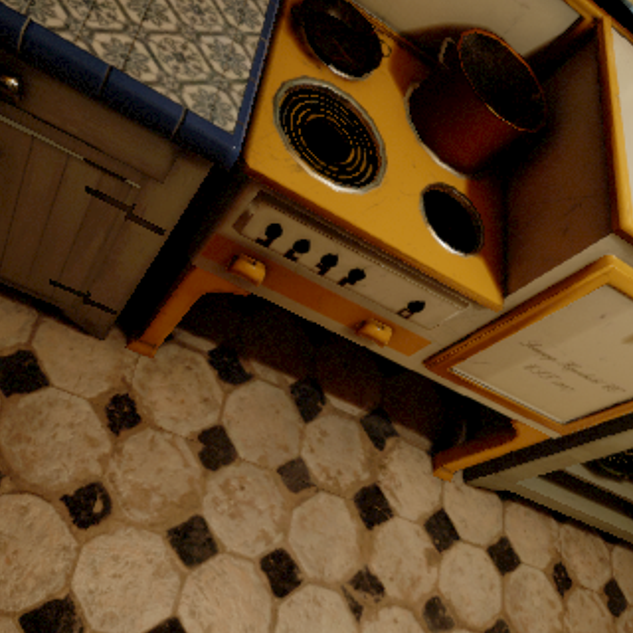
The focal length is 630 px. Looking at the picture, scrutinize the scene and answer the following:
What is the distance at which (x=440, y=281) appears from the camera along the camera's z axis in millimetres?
1350

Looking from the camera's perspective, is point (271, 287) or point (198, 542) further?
point (198, 542)

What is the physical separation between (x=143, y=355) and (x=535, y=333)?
1.00m

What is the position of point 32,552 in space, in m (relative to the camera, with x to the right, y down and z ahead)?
(-0.66, 0.55, 1.34)

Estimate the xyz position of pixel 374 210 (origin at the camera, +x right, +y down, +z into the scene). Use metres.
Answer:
(0.10, -0.19, 1.30)

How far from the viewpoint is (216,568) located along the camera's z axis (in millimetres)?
1566

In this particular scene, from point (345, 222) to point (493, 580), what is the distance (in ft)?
4.74

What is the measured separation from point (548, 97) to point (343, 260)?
655 mm

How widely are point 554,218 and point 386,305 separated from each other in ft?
1.20

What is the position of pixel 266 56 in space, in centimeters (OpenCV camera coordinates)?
(-11, -50, 135)

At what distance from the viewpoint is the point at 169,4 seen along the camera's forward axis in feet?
3.87

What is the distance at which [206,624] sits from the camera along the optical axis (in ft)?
4.86

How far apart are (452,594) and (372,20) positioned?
1.61 metres

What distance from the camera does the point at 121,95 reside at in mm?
1043

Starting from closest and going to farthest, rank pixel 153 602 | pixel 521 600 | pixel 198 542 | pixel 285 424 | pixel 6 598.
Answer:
pixel 6 598, pixel 153 602, pixel 198 542, pixel 285 424, pixel 521 600

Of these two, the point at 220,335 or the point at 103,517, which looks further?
the point at 220,335

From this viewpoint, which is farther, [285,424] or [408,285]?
[285,424]

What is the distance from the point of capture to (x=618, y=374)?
1.56 metres

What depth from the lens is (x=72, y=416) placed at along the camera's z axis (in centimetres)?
155

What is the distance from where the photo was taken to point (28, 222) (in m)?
1.34

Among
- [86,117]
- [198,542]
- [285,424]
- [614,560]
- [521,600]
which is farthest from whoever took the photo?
[614,560]

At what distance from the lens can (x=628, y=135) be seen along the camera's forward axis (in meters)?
1.37

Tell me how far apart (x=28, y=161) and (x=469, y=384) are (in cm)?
113
